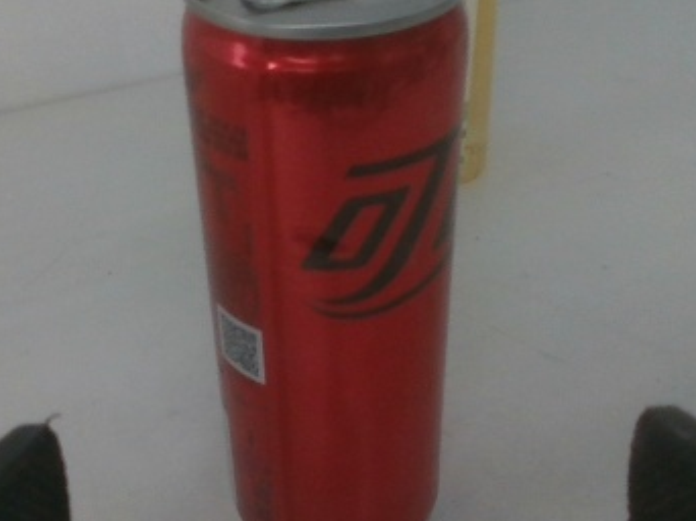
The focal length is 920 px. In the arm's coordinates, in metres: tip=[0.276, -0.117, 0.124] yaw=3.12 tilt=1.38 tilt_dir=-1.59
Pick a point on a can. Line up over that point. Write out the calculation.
Can: pixel (324, 23)
Spot straight below the gripper: below the image
Offset right in the image ≈ -0.001 m
Offset up in the image ≈ 0.067 m
Image right, in the arm's axes = (cos(yaw), sin(yaw)) = (cos(3.12), sin(3.12)) = (-1.000, 0.022)
Image up, in the arm's axes = (-sin(yaw), cos(yaw)) = (-0.022, -1.000)
Move = offset right × image right + offset up × image up = -0.001 × (-1.000, 0.022) + 0.067 × (-0.022, -1.000) = (0.000, -0.067) m
New position = tip + move = (0.276, -0.117) + (0.000, -0.067) = (0.276, -0.184) m
Distance to move = √(0.000² + (-0.067)²) = 0.067 m
Lined up to begin with (within 0.02 m)? 0.067 ≥ 0.02, so no
